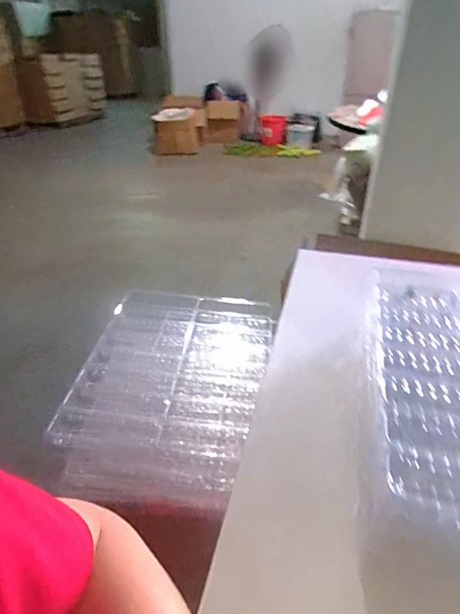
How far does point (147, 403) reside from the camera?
717 millimetres

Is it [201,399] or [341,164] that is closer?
[201,399]

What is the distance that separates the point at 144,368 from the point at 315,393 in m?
0.347

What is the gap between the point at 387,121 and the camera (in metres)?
1.936

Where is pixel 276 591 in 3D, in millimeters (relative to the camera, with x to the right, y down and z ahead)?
(44, 268, 387)

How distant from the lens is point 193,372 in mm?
786

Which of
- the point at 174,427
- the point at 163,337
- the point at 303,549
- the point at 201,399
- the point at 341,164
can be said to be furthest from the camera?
the point at 341,164

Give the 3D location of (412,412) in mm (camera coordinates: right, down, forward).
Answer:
(198, 114, 445)

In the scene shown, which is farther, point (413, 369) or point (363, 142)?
point (363, 142)

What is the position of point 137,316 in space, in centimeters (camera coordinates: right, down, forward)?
(-20.5, 2.2, 91.4)

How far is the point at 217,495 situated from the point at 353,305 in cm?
43.4

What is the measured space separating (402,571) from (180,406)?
41.2 cm

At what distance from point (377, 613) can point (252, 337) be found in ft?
1.881

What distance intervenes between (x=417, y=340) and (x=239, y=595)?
37.8 centimetres

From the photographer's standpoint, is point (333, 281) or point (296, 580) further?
point (333, 281)

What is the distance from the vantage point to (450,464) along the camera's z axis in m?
0.389

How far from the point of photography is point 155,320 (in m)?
0.920

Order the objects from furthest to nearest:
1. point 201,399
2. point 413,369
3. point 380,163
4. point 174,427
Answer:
point 380,163
point 201,399
point 174,427
point 413,369

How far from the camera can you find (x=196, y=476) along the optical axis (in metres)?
0.638

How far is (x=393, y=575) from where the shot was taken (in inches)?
15.22

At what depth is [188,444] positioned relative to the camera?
25.64 inches

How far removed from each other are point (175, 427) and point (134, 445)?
6.9cm

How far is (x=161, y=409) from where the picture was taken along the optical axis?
0.699 m
